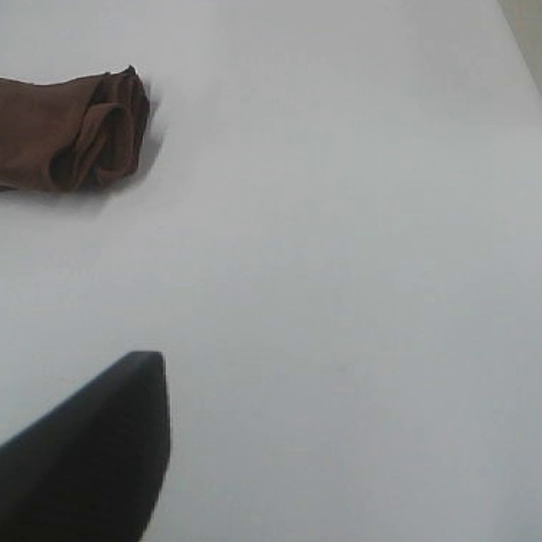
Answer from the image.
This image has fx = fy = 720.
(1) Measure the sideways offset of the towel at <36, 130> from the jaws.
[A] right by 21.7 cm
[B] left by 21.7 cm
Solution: B
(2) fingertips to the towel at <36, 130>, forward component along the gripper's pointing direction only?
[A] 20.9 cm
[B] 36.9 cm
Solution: B
